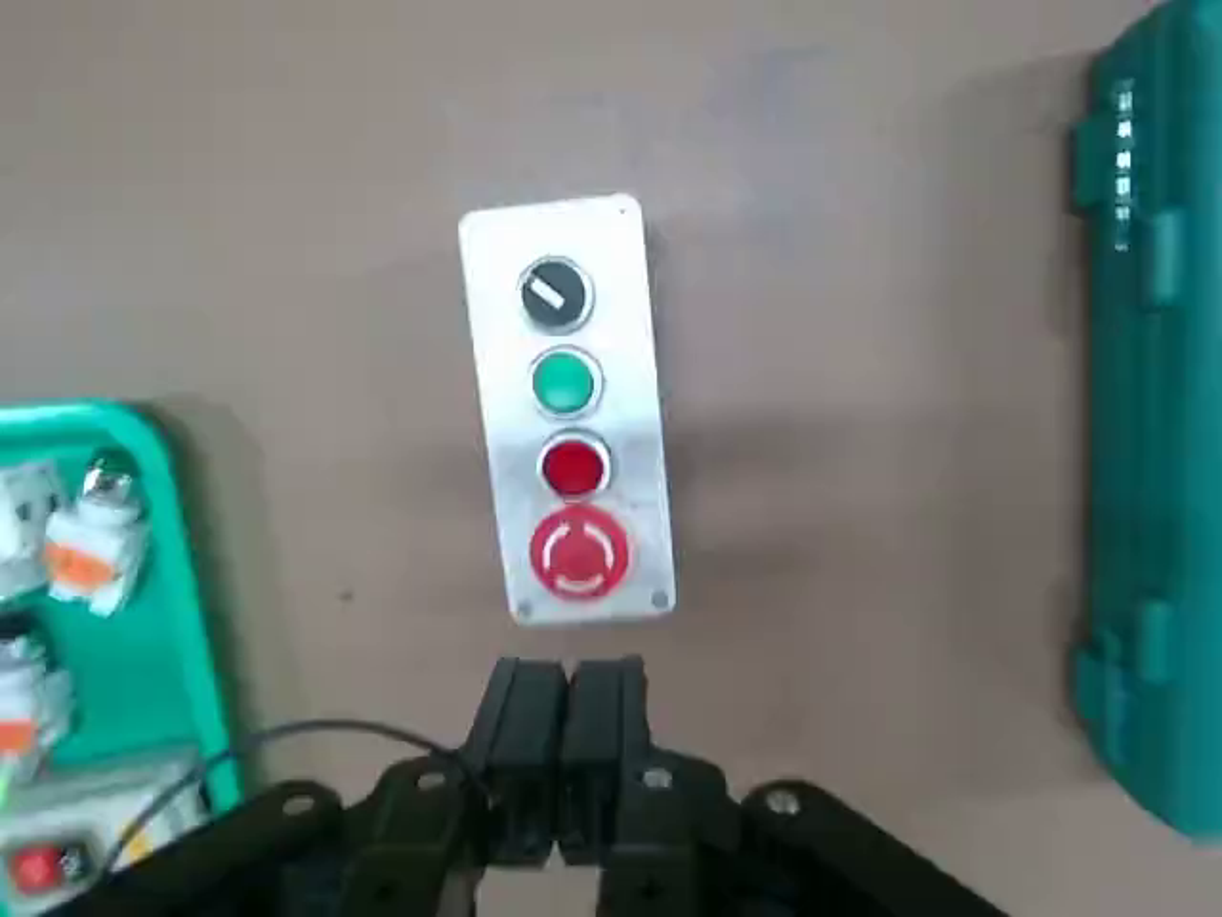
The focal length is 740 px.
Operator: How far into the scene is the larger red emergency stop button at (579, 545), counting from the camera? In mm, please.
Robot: 289 millimetres
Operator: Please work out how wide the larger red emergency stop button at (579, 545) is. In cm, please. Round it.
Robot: 4 centimetres
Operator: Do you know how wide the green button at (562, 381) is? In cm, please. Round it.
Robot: 2 centimetres
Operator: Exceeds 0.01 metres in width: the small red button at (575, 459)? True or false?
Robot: True
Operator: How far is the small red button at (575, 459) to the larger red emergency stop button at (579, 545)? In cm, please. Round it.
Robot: 3 centimetres
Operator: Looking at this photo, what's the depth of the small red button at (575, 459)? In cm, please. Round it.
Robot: 29 centimetres
